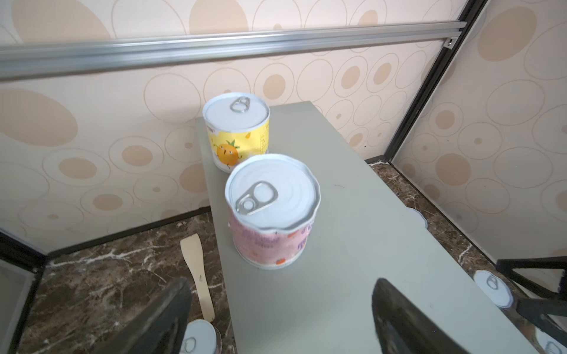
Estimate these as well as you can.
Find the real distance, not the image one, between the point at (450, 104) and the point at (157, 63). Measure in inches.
32.1 inches.

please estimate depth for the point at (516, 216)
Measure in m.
0.551 meters.

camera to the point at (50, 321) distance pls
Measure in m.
0.423 meters.

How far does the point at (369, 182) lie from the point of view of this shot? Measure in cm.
25.1 centimeters.

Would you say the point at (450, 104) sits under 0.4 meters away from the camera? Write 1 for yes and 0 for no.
0

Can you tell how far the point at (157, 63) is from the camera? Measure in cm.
36.1 centimeters.

